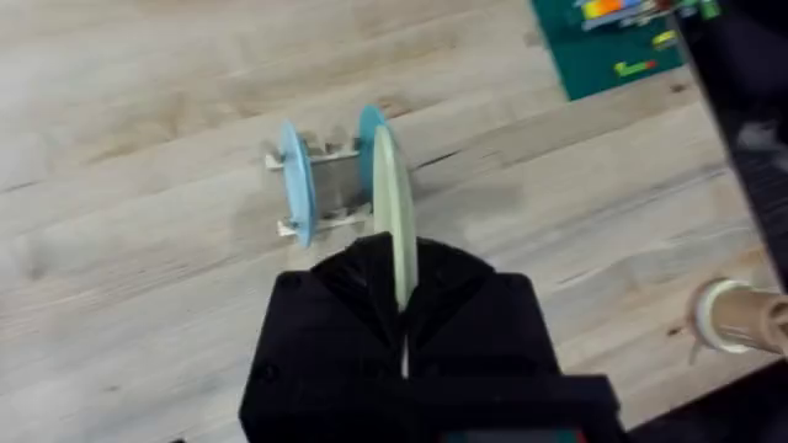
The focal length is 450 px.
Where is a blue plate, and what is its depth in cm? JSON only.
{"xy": [299, 183], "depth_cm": 37.5}
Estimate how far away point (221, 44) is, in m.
0.468
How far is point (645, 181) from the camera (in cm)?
51.7
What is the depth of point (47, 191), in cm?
43.1
